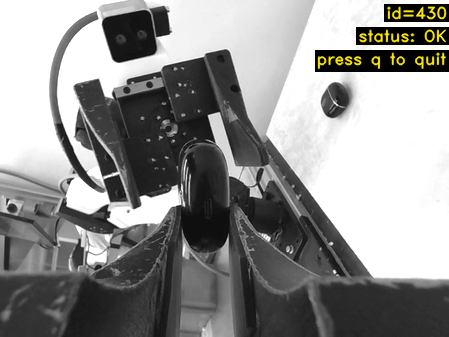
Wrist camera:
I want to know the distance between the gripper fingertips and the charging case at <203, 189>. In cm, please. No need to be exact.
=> The separation between the fingertips and the charging case at <203, 189> measures 2 cm.
